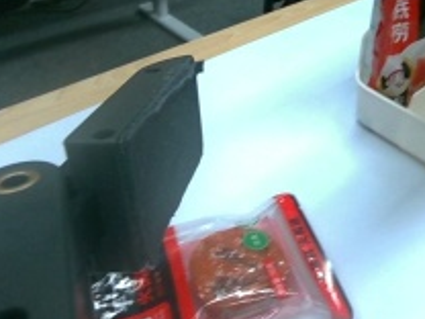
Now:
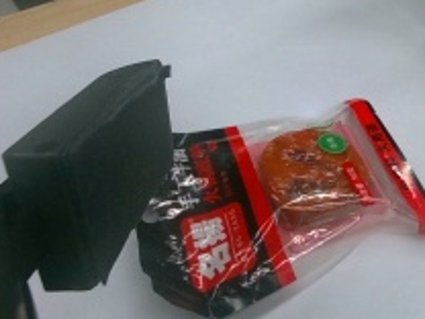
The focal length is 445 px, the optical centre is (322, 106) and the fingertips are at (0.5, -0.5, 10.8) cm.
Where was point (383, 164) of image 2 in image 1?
[302, 256]
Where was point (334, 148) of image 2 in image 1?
[257, 245]
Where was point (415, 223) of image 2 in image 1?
[328, 313]
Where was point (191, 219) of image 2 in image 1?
out of view
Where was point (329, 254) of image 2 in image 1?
out of view
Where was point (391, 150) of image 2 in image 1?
[310, 242]
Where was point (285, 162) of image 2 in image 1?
[212, 261]
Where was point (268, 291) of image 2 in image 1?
out of view
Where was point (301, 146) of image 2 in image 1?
[227, 244]
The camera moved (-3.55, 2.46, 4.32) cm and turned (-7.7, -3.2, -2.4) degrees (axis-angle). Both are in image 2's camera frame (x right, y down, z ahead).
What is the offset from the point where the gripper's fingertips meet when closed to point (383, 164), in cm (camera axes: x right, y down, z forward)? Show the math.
In image 1: (302, 256)
Lens distortion: small
Without the rotation = (302, 256) rotated by (7.7, 3.2, 2.4) degrees = (322, 191)
Shift in x = 322 - 383 = -61 px
Pixels from centre = 322 - 322 = 0 px
Depth = (focal length × move right - pixels from centre × move ahead) / shift = (445 × (-3.55) - 0 × 4.32) / (-61) = (-1579.75 - 0) / (-61) = -1579.75 / (-61) = 25.9 cm
Right of the camera = (x - centre x) × depth / focal length = (383 - 322) × 25.9 / 445 = 3.6 cm
Down from the camera = (y - centre y) × depth / focal length = (164 - 106) × 25.9 / 445 = 3.4 cm
Offset = (right, down, depth) - fingertips = (3.6, 3.4, 25.9) - (0.5, -0.5, 10.8) = (3.1, 3.9, 15.1) cm
Between the fingers? no
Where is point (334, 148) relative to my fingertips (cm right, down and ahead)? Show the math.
In image 1: (257, 245)
Lens distortion: small
Without the rotation = (257, 245) rotated by (7.7, 3.2, 2.4) degrees = (280, 179)
Shift in x = 280 - 334 = -54 px
Pixels from centre = 280 - 322 = -42 px
Depth = (focal length × move right - pixels from centre × move ahead) / shift = (445 × (-3.55) - (-42) × 4.32) / (-54) = (-1579.75 - (-181.44)) / (-54) = -1398.31 / (-54) = 25.9 cm
Right of the camera = (x - centre x) × depth / focal length = (334 - 322) × 25.9 / 445 = 0.7 cm
Down from the camera = (y - centre y) × depth / focal length = (148 - 106) × 25.9 / 445 = 2.4 cm
Offset = (right, down, depth) - fingertips = (0.7, 2.4, 25.9) - (0.5, -0.5, 10.8) = (0.2, 2.9, 15.1) cm
Between the fingers? no
